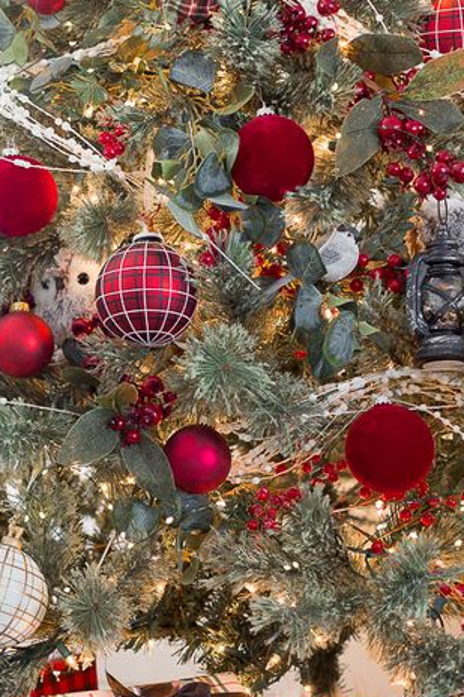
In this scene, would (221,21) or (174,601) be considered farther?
(174,601)

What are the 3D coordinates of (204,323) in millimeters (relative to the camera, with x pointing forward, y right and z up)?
(1275, -28, 25)

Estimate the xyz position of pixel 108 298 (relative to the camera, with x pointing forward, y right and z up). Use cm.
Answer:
(117, -12, 5)

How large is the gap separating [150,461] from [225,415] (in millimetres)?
89

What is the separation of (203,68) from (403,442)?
15.8 inches

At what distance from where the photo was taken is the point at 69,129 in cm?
130

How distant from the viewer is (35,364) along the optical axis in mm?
1294

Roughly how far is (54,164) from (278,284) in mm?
347

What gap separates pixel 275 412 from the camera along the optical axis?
1228 millimetres

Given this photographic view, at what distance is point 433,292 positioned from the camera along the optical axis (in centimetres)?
123

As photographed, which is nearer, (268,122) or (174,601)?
(268,122)

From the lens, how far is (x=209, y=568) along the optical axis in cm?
133

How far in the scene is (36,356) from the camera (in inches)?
50.9

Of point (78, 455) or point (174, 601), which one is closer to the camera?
point (78, 455)

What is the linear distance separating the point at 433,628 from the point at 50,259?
1.93 ft

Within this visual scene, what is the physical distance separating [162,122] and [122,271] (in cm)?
19

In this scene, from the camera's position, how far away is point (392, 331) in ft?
4.33

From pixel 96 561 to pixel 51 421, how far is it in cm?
18

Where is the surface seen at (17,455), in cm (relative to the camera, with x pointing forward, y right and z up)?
(126, -22, -11)

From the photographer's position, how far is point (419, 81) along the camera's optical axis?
119 cm

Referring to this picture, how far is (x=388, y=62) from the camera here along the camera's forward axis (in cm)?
122
